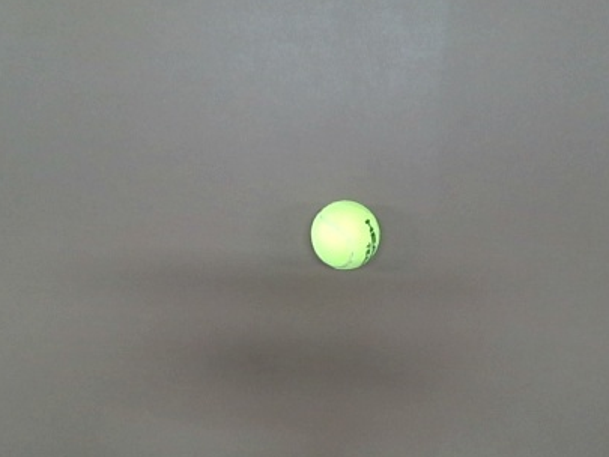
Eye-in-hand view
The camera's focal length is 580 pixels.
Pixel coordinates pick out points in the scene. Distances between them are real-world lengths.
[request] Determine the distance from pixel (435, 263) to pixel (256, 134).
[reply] 22.3 centimetres
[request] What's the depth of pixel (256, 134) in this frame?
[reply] 58.3 centimetres
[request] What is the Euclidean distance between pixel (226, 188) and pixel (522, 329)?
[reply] 34.0 centimetres
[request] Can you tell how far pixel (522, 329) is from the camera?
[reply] 60.4 centimetres
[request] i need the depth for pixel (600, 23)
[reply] 55.4 centimetres
